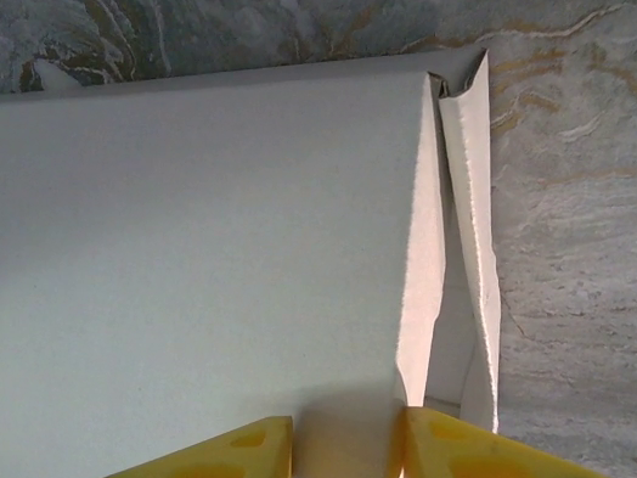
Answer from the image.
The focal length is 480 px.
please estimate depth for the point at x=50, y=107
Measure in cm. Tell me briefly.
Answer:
Around 13.3 centimetres.
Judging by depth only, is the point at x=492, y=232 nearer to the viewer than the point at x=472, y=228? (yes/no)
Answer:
no
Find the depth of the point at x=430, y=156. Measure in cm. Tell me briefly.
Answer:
Roughly 9.2 centimetres from the viewpoint.
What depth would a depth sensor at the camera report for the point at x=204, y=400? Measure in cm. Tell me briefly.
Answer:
Roughly 10.3 centimetres.
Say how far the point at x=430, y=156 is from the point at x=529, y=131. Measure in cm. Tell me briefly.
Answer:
~3.3 centimetres
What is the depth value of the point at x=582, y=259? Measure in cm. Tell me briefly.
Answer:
Approximately 12.1 centimetres.
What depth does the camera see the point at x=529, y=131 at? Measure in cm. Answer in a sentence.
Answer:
That's 10.9 centimetres.
